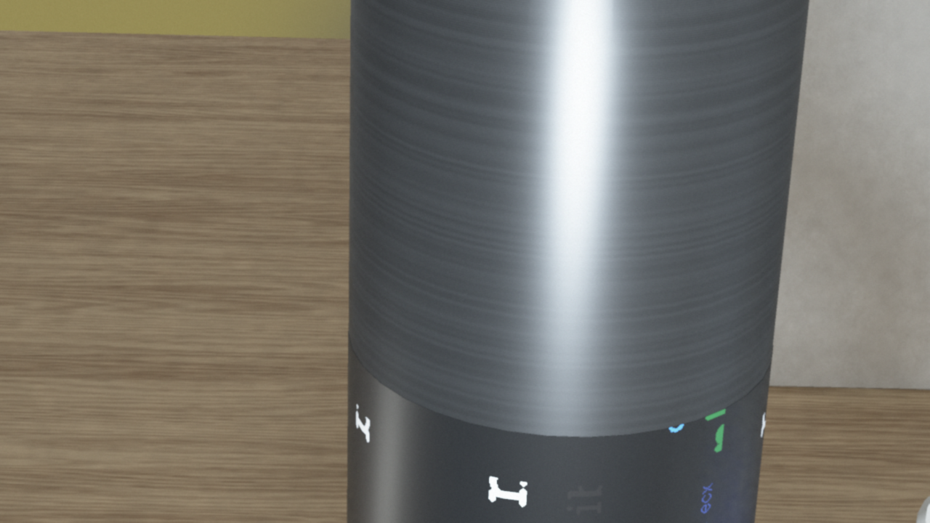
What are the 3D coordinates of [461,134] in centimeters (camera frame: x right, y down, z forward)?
(-0.1, -2.3, 36.4)

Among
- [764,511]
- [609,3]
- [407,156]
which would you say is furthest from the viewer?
[764,511]

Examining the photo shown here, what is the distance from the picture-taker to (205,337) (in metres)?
3.768

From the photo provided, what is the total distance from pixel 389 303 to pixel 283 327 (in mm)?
3438

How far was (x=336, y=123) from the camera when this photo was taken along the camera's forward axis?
4766 millimetres

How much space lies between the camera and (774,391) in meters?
3.642

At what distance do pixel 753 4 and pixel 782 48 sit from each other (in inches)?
0.50

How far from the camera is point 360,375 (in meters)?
0.410

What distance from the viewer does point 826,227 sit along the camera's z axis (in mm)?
3523

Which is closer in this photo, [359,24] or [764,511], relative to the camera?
[359,24]

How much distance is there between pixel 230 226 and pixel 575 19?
3.901 meters

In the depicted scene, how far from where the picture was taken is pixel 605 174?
36.1 centimetres

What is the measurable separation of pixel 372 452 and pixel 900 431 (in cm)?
321.9

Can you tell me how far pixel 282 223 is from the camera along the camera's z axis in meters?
4.244

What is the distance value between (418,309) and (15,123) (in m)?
4.455

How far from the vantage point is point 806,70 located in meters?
3.400

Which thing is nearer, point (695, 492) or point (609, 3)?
point (609, 3)

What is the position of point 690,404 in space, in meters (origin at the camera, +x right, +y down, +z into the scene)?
(0.043, 0.027, 0.389)

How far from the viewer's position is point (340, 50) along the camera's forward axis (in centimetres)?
523.4

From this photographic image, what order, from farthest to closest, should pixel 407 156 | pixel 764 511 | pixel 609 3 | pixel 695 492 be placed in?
pixel 764 511 → pixel 695 492 → pixel 407 156 → pixel 609 3

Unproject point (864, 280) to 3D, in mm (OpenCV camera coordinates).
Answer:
(701, 34, 3567)

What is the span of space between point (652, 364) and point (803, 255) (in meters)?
3.213

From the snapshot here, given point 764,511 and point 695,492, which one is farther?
point 764,511
